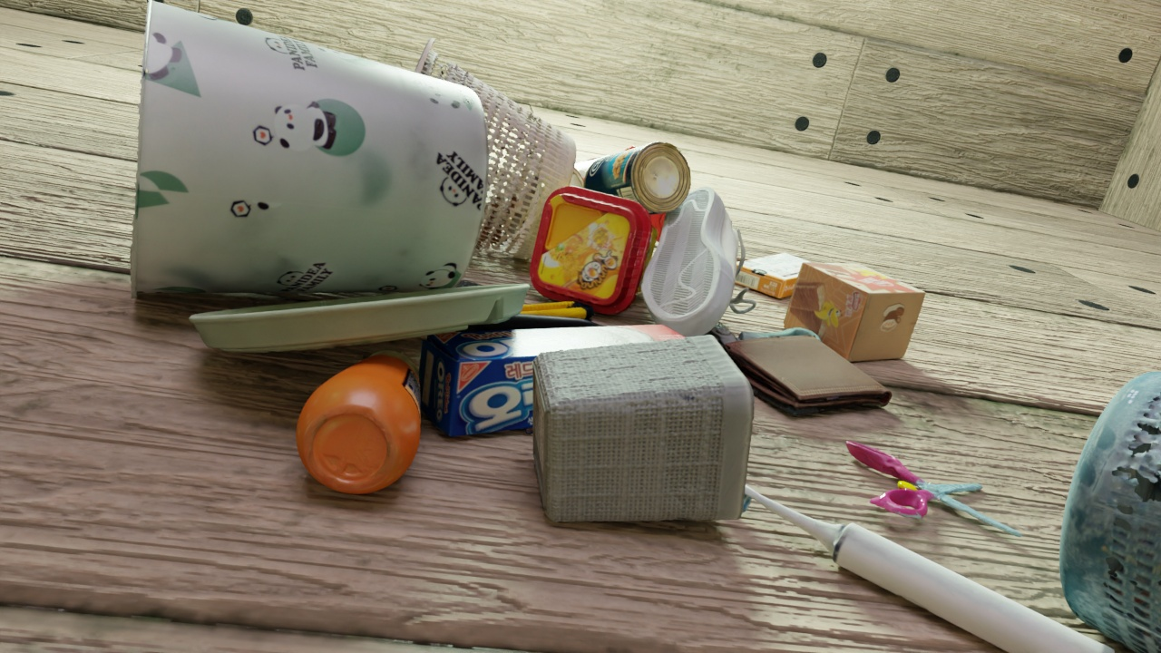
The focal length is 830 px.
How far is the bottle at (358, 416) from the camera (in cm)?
50.8
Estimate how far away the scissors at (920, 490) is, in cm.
59.1
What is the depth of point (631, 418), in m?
0.45
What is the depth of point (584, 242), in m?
0.81
